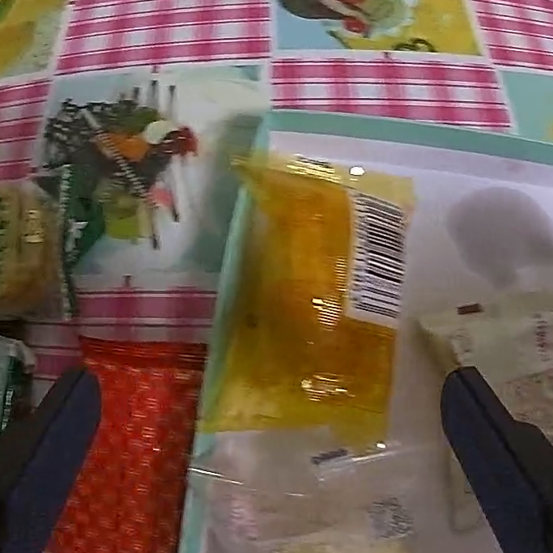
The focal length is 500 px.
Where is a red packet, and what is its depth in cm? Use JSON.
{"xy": [114, 544], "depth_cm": 15.8}
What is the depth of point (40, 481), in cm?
7.6
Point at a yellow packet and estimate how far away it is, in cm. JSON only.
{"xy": [316, 310], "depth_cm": 15.2}
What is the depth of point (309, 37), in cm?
25.7
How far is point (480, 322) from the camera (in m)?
0.176
